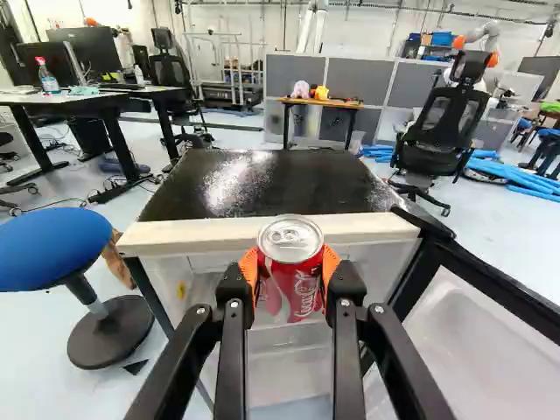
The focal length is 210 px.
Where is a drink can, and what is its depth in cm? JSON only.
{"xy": [293, 276], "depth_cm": 16.7}
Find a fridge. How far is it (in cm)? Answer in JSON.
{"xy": [263, 187], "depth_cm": 40.9}
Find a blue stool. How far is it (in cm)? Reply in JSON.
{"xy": [52, 249], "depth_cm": 51.3}
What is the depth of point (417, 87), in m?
2.594
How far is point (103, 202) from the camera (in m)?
1.737
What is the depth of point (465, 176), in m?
2.686
